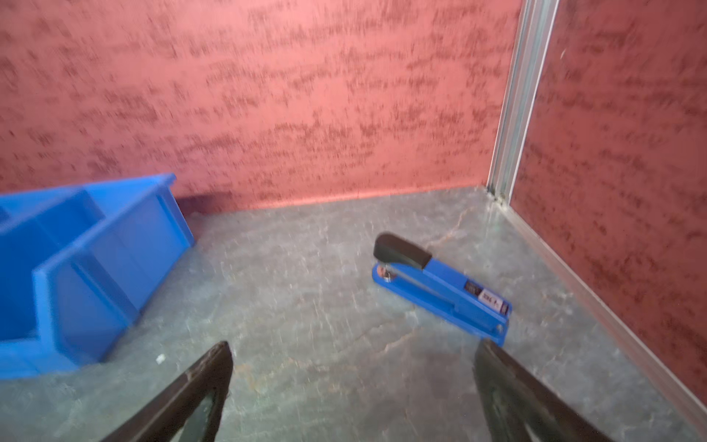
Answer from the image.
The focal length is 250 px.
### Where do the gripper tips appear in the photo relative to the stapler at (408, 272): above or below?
The gripper tips appear below the stapler at (408, 272) in the photo.

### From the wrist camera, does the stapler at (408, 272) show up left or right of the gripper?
right

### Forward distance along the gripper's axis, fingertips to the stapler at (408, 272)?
Still 0.154 metres.

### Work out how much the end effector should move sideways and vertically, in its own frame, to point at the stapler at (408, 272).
You'd move 0.063 metres right and 0.083 metres down.

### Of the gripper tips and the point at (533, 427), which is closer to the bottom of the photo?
The point at (533, 427) is nearer the bottom of the photo than the gripper tips.

